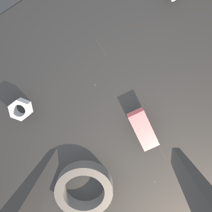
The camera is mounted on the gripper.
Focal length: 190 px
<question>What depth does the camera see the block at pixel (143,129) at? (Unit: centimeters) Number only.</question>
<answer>33.4</answer>
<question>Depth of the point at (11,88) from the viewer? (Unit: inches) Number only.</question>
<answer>13.0</answer>
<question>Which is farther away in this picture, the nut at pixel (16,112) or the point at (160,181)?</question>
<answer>point at (160,181)</answer>
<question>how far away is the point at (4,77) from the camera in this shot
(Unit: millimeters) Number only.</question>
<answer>326</answer>
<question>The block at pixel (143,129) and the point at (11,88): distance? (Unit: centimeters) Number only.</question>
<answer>23.2</answer>
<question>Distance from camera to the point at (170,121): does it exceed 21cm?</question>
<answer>Yes.</answer>
